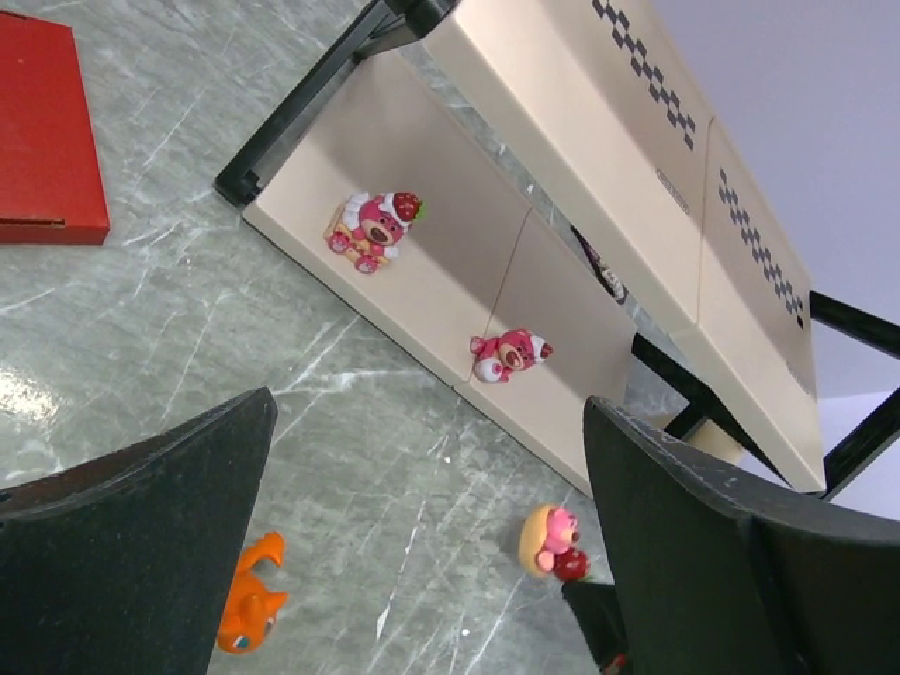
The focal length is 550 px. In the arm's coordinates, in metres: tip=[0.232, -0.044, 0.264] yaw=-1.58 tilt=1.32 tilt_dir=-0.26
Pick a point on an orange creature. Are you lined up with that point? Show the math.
Orange creature: at (251, 608)
Spot straight below the gripper: (141, 470)
Error right in the picture ≈ 0.051 m
Error up in the picture ≈ -0.072 m
Picture right, in the arm's axes = (cos(yaw), sin(yaw)) = (cos(-1.58), sin(-1.58)) = (-0.009, -1.000)
Picture up, in the arm's axes = (-sin(yaw), cos(yaw)) = (1.000, -0.009)
Move = error right * picture right + error up * picture up = 0.051 * (-0.009, -1.000) + (-0.072) * (1.000, -0.009) = (-0.072, -0.050) m
Target = tip + move = (0.232, -0.044) + (-0.072, -0.050) = (0.160, -0.094) m
Distance to move = sqrt((-0.072)^2 + (-0.050)^2) = 0.088 m
Lined up (within 0.02 m)? 0.088 >= 0.02, so no
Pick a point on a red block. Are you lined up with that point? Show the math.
Red block: at (51, 186)
Spot straight below the gripper: (141, 470)
Error right in the picture ≈ -0.080 m
Error up in the picture ≈ 0.147 m
Picture right, in the arm's axes = (cos(yaw), sin(yaw)) = (cos(-1.58), sin(-1.58)) = (-0.009, -1.000)
Picture up, in the arm's axes = (-sin(yaw), cos(yaw)) = (1.000, -0.009)
Move = error right * picture right + error up * picture up = -0.080 * (-0.009, -1.000) + 0.147 * (1.000, -0.009) = (0.148, 0.079) m
Target = tip + move = (0.232, -0.044) + (0.148, 0.079) = (0.380, 0.035) m
Distance to move = sqrt(0.148^2 + 0.079^2) = 0.168 m
Lined up (within 0.02 m)? 0.168 >= 0.02, so no
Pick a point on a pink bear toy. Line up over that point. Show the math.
Pink bear toy: at (504, 355)
Spot straight below the gripper: (141, 470)
Error right in the picture ≈ 0.251 m
Error up in the picture ≈ 0.114 m
Picture right, in the arm's axes = (cos(yaw), sin(yaw)) = (cos(-1.58), sin(-1.58)) = (-0.009, -1.000)
Picture up, in the arm's axes = (-sin(yaw), cos(yaw)) = (1.000, -0.009)
Move = error right * picture right + error up * picture up = 0.251 * (-0.009, -1.000) + 0.114 * (1.000, -0.009) = (0.112, -0.252) m
Target = tip + move = (0.232, -0.044) + (0.112, -0.252) = (0.344, -0.296) m
Distance to move = sqrt(0.112^2 + (-0.252)^2) = 0.276 m
Lined up to begin with (within 0.02 m)? 0.276 >= 0.02, so no
